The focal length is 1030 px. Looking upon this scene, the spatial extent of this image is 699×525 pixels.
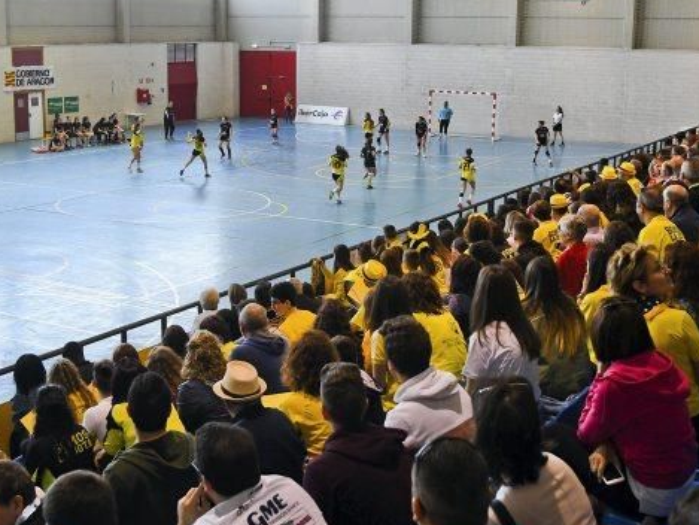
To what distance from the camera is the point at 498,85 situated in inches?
1741

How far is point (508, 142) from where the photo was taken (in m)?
42.9

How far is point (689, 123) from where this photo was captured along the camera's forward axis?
40321mm

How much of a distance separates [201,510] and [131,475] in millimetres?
658

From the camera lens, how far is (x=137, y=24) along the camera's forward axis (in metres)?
46.9

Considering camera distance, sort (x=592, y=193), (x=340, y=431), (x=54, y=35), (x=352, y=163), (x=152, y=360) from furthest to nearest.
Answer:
(x=54, y=35), (x=352, y=163), (x=592, y=193), (x=152, y=360), (x=340, y=431)

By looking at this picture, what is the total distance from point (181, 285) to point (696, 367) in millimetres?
14301

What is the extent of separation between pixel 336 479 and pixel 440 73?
4228cm

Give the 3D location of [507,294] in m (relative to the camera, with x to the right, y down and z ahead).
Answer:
(1.00, 0.20, 6.57)

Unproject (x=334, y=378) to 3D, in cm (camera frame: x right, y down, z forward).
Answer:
(-7, 54, 481)

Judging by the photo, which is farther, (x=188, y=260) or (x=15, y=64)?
(x=15, y=64)

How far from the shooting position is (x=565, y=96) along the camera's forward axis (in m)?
42.8

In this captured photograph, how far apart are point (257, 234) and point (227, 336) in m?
13.8

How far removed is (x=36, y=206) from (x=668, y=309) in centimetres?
2372

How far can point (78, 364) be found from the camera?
957 cm

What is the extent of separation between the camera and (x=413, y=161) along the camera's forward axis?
3658 centimetres

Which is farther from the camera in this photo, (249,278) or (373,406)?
(249,278)

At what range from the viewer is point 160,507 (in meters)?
4.89

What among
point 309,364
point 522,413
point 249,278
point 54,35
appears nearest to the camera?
point 522,413

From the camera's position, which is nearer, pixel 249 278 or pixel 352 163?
pixel 249 278

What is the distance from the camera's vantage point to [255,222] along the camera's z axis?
2505 cm

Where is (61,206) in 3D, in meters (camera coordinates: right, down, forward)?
(-7.61, -1.48, 27.21)

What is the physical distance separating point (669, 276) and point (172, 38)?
1782 inches
